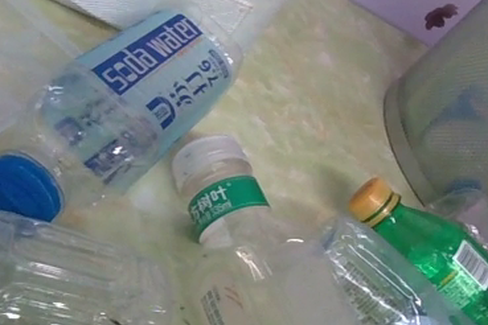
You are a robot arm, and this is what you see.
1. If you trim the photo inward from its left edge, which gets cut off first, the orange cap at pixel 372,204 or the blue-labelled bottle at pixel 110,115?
the blue-labelled bottle
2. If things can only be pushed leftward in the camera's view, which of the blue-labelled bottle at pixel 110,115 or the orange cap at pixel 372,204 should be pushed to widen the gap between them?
the blue-labelled bottle
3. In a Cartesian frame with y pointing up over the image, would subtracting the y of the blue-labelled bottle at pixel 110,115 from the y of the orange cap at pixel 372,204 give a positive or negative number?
negative
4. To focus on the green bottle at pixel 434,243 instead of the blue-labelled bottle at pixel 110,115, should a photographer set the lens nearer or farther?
farther
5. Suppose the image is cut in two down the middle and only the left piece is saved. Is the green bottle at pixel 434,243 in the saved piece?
no
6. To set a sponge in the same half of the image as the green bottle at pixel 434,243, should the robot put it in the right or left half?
right
